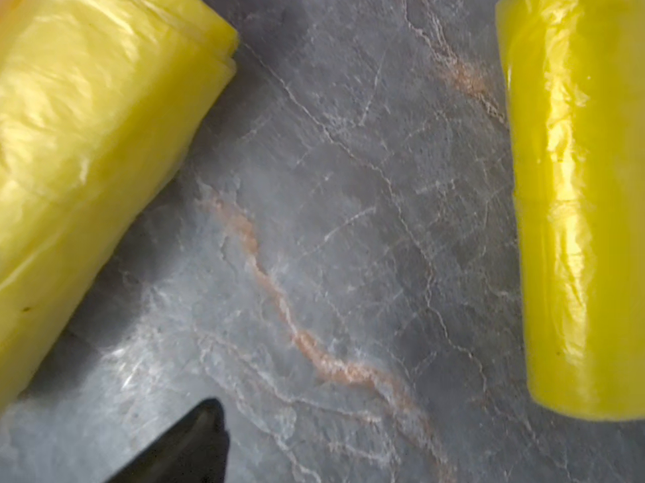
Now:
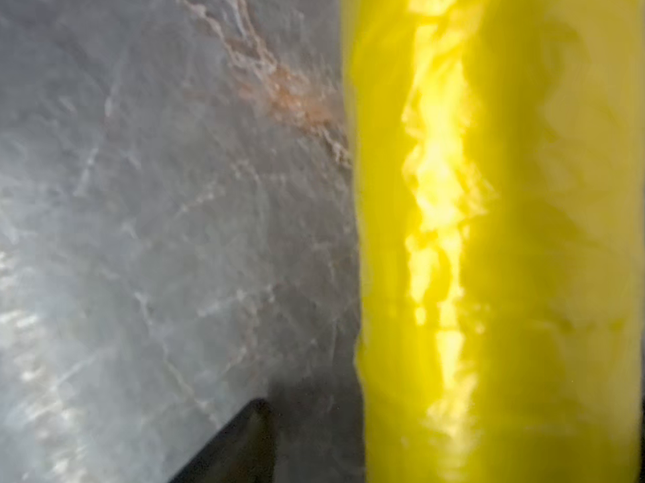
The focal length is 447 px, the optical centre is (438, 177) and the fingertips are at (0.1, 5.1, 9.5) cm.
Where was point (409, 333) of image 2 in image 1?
[548, 167]
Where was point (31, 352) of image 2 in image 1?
[336, 205]
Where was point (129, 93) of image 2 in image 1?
[385, 73]
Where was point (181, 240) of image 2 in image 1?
[408, 151]
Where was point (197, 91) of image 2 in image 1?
[418, 73]
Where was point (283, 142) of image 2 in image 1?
[460, 101]
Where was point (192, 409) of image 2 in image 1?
[412, 245]
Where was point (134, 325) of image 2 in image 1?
[385, 195]
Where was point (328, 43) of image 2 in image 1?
[483, 48]
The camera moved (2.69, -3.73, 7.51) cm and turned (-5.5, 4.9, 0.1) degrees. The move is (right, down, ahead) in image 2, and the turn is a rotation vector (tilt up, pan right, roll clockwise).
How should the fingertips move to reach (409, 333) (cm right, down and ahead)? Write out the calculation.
Same point in image 1: (548, 167)
Lens distortion: small
Corrected for the turn = (548, 167) rotated by (5.5, -4.9, -0.1) degrees = (509, 124)
Shift in y = 124 - 333 = -209 px
Pixels from centre = 124 - 177 = -53 px
Depth = (focal length · move down - pixels from centre · move ahead) / shift = (447 · (-3.73) - (-53) · 7.51) / (-209) = (-1667.31 - (-398.03)) / (-209) = -1269.28 / (-209) = 6.1 cm
Right of the camera = (x - centre x) · depth / focal length = (409 - 438) · 6.1 / 447 = -0.4 cm
Down from the camera = (y - centre y) · depth / focal length = (333 - 177) · 6.1 / 447 = 2.1 cm
From the fingertips = (right, down, depth) - fingertips = (-0.4, 2.1, 6.1) - (0.1, 5.1, 9.5) = (-0.5, -3.0, -3.4) cm
Is that point where the fingertips would close? no
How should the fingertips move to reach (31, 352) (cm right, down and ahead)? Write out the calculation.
Same point in image 1: (336, 205)
Lens distortion: small
Corrected for the turn = (336, 205) rotated by (5.5, -4.9, -0.1) degrees = (295, 162)
Shift in x = 295 - 31 = 264 px
Pixels from centre = 295 - 438 = -143 px
Depth = (focal length · move right - pixels from centre · move ahead) / shift = (447 · 2.69 - (-143) · 7.51) / 264 = (1202.43 - (-1073.93)) / 264 = 2276.36 / 264 = 8.6 cm
Right of the camera ≈ -7.9 cm
Down from the camera ≈ 3.2 cm
From the fingertips = (right, down, depth) - fingertips = (-7.9, 3.2, 8.6) - (0.1, 5.1, 9.5) = (-8.0, -1.9, -0.9) cm
Is that point where the fingertips would close? no
